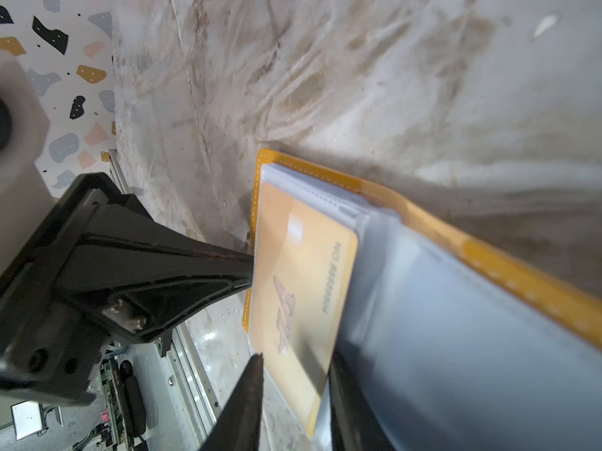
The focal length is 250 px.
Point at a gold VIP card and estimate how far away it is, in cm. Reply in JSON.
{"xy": [304, 245], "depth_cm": 9.1}
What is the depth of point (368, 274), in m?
0.08
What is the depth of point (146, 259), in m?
0.12
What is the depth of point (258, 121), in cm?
12.9
